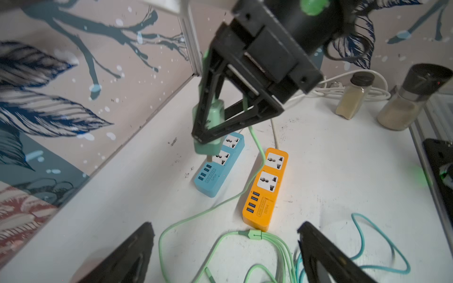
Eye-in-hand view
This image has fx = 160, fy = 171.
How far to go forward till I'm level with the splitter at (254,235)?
11 centimeters

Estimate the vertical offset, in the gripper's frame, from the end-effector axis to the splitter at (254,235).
18 centimeters down

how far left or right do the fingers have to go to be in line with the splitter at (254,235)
5 centimeters right

